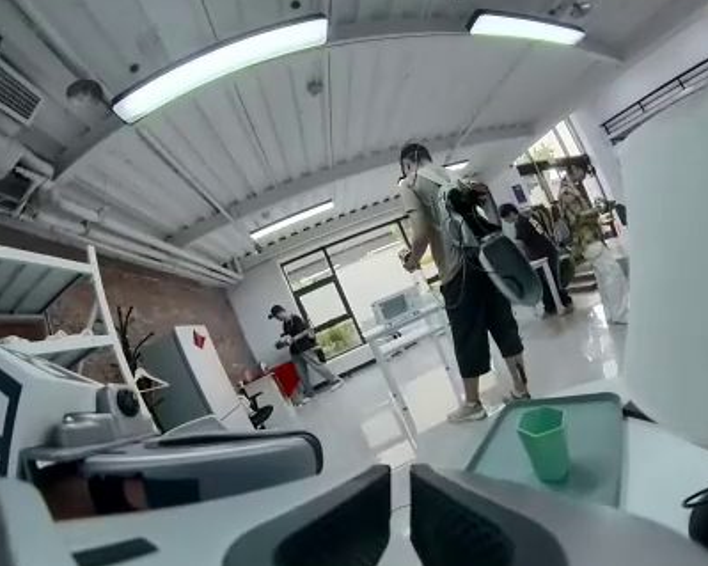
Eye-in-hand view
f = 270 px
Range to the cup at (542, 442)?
I'd estimate 246mm.
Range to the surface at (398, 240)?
I'd estimate 4649mm.
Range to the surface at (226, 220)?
I'd estimate 3336mm.
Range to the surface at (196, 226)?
I'd estimate 3301mm.
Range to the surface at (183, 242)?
I'd estimate 3270mm.
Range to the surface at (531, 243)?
I'd estimate 2845mm.
